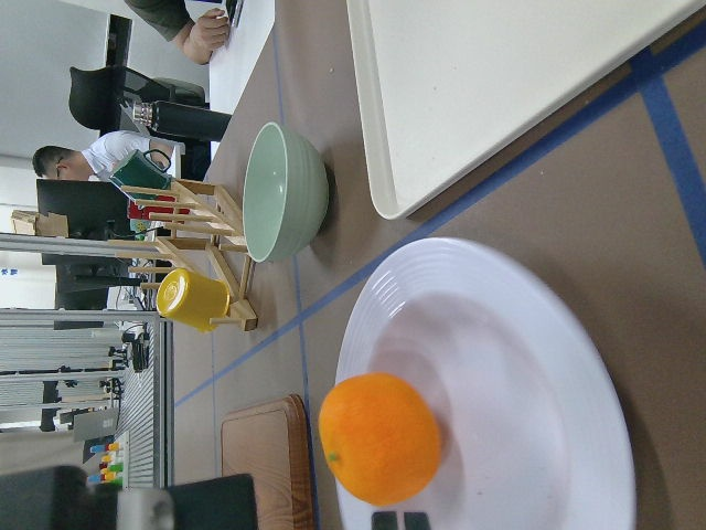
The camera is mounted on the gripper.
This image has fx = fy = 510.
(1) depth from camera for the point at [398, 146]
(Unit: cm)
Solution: I'd say 37.8 centimetres.
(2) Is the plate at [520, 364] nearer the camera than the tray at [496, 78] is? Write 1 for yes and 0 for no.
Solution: 1
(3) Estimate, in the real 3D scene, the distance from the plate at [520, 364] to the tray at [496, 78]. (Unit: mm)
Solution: 160 millimetres
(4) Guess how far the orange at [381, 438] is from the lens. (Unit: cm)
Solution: It's roughly 27.6 centimetres from the lens.
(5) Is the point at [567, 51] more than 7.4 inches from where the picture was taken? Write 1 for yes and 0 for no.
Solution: 1
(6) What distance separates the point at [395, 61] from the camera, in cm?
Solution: 38.7 centimetres from the camera.
